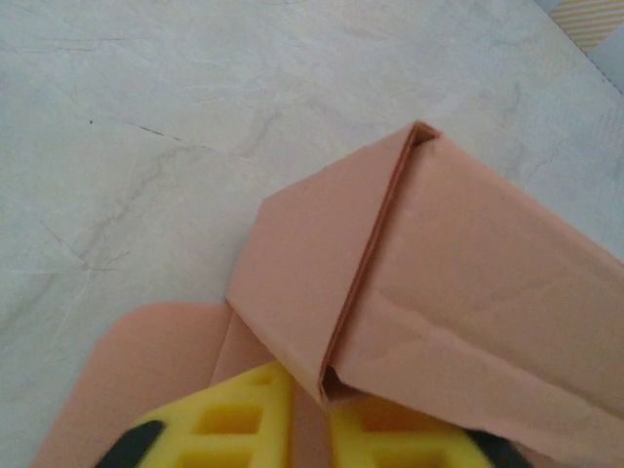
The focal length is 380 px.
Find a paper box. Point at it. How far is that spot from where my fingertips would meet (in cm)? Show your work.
Where the fingertips would meet: pixel (309, 380), depth ≈ 9.3 cm
Paper box: pixel (402, 277), depth ≈ 5.2 cm
Ahead = object depth − fingertip depth = 5.2 − 9.3 = -4.1 cm
Right of the fingertips ≈ 1.2 cm
Down from the fingertips ≈ -2.9 cm
Total distance = √(ahead² + right² + down²) = √((-4.1)² + 1.2² + (-2.9)²) = 5.2 cm
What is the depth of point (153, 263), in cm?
14.1
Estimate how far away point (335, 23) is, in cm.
27.9
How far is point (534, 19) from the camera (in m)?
0.497
